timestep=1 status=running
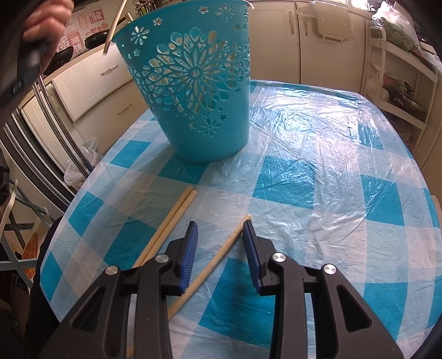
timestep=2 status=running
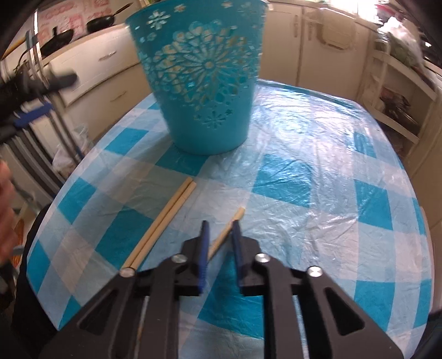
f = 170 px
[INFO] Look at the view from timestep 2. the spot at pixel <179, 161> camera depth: 18.0 centimeters.
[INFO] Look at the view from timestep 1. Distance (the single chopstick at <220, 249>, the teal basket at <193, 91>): 12.3 centimeters.
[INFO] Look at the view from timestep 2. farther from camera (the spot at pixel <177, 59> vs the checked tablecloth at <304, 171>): The checked tablecloth at <304, 171>.
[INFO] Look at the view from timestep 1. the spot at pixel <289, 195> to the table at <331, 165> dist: 6.4 centimeters.
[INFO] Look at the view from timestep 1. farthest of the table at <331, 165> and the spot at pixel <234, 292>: The table at <331, 165>.
